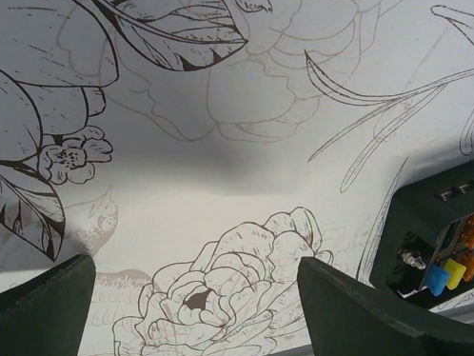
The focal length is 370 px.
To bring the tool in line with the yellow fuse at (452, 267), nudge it right.
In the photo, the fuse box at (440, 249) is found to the right of the gripper.
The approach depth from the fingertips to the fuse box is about 3.8 centimetres.
